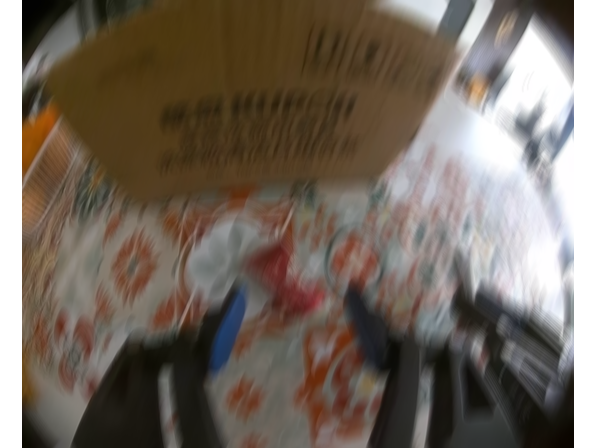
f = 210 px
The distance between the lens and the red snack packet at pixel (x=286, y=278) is 13 centimeters.
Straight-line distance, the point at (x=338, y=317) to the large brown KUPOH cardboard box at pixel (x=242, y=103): 15 centimeters.
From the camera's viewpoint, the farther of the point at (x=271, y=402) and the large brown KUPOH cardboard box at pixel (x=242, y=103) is the point at (x=271, y=402).
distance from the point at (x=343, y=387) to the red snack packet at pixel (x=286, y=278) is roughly 10 centimeters
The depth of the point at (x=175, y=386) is 4 centimeters.
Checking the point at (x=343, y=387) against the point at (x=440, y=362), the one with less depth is the point at (x=440, y=362).
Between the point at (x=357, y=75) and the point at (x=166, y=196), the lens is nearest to the point at (x=357, y=75).
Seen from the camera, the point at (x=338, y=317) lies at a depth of 15 centimeters.
